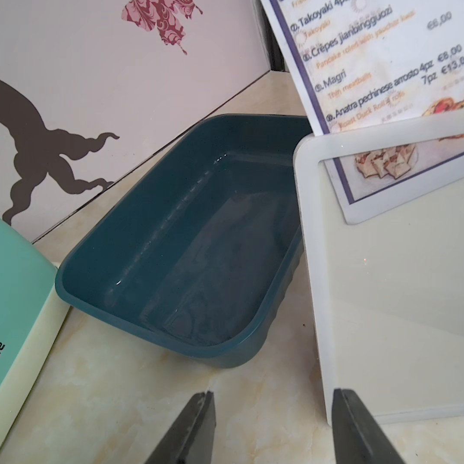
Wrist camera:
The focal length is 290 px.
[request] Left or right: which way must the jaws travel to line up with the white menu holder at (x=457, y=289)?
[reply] right
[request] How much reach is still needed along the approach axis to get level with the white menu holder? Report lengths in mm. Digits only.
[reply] 70
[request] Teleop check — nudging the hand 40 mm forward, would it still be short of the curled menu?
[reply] Yes
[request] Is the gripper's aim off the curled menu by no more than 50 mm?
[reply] No
